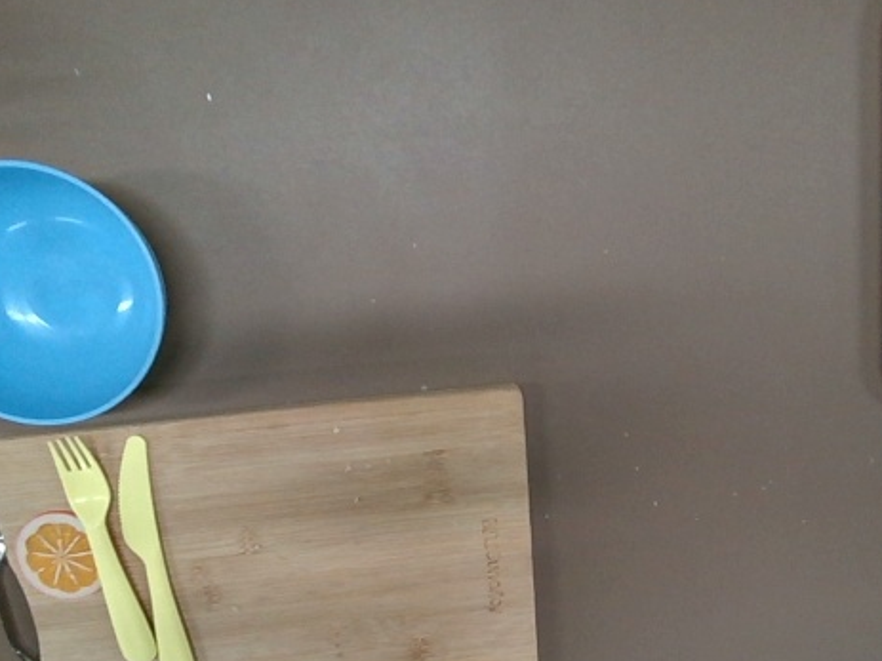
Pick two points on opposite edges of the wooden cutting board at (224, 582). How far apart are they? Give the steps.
Real size ≈ 32.2 cm
Opposite edges: (28, 604), (530, 549)
Apparent size = sqrt((530 - 28)^2 + (604 - 549)^2) = 505 px
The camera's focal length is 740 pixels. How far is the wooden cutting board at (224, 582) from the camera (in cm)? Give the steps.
Distance from the camera = focal length * real size / apparent size = 740 * 32.2 / 505 = 47.2 cm
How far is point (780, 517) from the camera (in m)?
0.508
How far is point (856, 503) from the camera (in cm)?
51.0
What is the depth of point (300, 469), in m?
0.455
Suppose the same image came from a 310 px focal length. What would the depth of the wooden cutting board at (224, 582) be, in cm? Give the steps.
Distance from the camera = focal length * real size / apparent size = 310 * 32.2 / 505 = 19.8 cm
